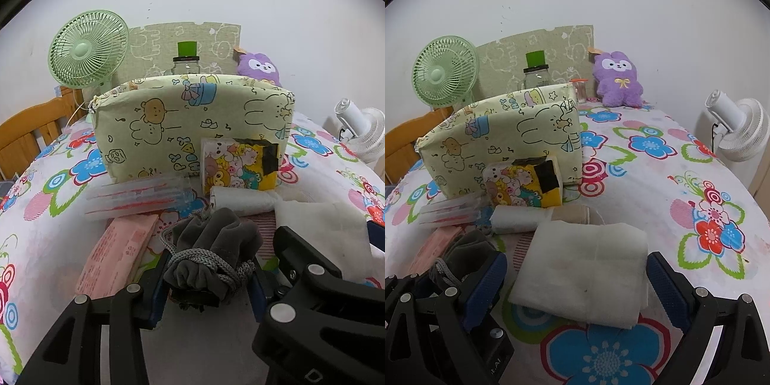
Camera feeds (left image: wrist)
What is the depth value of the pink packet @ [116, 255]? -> Approximately 12.0 centimeters.
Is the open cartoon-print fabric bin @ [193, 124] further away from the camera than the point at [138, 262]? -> Yes.
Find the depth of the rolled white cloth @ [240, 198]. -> Approximately 15.0 centimeters.
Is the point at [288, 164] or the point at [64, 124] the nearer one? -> The point at [288, 164].
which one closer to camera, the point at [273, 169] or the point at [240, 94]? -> The point at [240, 94].
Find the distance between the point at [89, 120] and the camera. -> Approximately 43.6 centimeters.
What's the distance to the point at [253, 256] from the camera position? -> Approximately 9.4 centimeters.
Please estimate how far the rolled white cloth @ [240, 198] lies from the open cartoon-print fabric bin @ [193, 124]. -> Approximately 7.8 centimeters.
